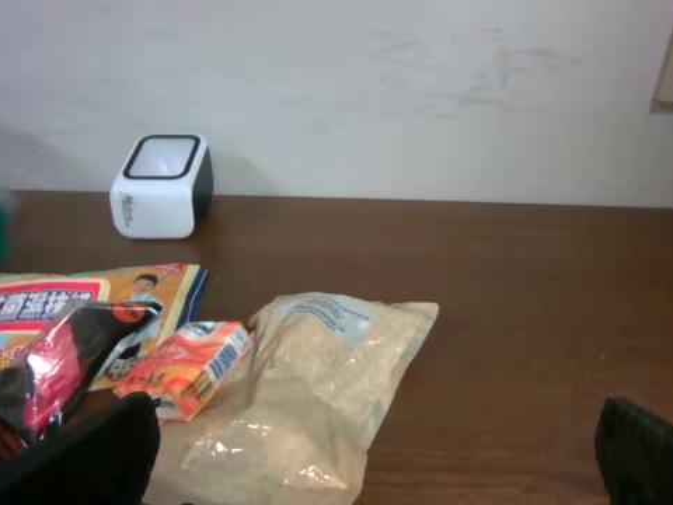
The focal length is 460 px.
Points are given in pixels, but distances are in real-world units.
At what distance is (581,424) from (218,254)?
1.229 feet

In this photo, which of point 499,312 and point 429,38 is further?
point 429,38

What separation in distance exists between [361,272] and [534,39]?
1.118 ft

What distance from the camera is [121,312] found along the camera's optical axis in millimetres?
351

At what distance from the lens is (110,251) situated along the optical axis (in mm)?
511

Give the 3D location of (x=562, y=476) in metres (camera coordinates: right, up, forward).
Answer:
(0.134, -0.133, 0.258)

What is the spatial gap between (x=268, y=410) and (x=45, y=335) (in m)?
0.163

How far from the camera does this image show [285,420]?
0.259 m

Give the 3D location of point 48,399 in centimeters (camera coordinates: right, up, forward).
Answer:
(-17.9, -9.1, 29.8)

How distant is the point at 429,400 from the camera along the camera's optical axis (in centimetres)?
31.4

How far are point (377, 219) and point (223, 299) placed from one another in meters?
0.227

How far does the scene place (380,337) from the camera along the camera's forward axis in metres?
0.335

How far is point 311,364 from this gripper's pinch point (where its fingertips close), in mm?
224

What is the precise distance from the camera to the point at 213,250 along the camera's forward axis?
0.510m

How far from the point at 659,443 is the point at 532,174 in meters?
0.577

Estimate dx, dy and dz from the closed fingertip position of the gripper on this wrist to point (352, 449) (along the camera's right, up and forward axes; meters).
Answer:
(0.001, -0.075, 0.159)

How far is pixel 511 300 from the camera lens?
1.355 ft

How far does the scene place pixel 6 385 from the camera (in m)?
0.294

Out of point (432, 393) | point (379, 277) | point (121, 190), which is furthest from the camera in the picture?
point (121, 190)

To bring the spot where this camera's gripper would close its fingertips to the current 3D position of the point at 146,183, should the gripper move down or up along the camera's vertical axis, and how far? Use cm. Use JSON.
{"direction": "up", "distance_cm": 11.0}

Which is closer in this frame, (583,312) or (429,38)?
(583,312)

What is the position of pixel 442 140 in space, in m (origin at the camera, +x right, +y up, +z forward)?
(0.138, 0.145, 0.581)

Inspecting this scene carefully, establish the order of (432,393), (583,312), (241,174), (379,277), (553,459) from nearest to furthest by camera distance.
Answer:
(553,459), (432,393), (583,312), (379,277), (241,174)

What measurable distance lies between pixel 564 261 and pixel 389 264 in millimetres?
191

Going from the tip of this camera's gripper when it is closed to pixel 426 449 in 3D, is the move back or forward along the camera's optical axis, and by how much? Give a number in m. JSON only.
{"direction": "forward", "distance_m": 0.184}

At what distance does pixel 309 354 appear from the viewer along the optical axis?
0.317m

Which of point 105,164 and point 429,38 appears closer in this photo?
point 429,38
